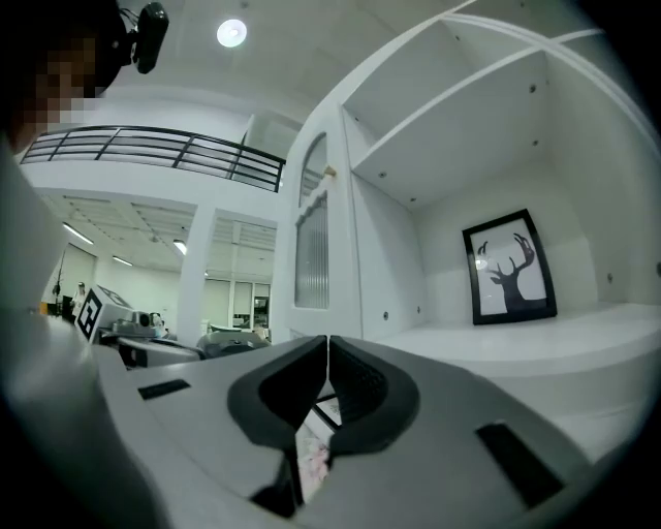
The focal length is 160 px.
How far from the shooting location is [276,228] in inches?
81.32

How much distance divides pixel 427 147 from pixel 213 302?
19.154 feet

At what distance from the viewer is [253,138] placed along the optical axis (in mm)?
2826

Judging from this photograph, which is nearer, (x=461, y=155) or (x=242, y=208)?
(x=461, y=155)

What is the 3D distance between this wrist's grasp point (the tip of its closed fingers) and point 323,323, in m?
0.173

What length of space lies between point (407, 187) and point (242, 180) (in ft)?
8.345

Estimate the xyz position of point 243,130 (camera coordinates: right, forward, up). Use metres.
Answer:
(-1.722, 2.308, 2.569)

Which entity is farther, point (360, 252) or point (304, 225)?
point (304, 225)

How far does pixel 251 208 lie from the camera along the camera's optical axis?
1775 millimetres

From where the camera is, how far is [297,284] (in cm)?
42.4

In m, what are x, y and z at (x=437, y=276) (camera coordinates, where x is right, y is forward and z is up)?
(0.255, 0.330, -0.037)

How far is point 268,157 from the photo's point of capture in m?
2.279

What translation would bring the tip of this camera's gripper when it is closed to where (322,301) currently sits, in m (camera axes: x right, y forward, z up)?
(-0.009, 0.199, -0.027)

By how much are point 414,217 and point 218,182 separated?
2.192 metres

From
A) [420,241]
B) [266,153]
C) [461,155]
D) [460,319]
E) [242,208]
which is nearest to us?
[461,155]

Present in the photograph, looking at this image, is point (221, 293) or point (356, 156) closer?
point (356, 156)

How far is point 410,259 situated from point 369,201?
16.2cm

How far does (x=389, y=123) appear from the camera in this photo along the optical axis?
405 millimetres

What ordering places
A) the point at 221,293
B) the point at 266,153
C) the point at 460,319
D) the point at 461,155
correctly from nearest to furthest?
the point at 461,155 → the point at 460,319 → the point at 266,153 → the point at 221,293

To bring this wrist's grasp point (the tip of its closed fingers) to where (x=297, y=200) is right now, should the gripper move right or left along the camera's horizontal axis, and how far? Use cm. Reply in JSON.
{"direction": "left", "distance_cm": 10.2}

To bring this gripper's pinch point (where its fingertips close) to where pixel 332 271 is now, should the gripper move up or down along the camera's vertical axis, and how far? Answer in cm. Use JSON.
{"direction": "up", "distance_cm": 3.6}

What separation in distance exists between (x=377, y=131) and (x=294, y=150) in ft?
6.466

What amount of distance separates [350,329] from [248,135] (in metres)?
4.239

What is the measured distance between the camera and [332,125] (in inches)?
13.89

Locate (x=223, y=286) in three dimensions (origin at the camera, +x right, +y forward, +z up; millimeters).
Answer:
(-3538, 4551, -855)

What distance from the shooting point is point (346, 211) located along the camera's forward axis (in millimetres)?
253

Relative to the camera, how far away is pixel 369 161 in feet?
0.839
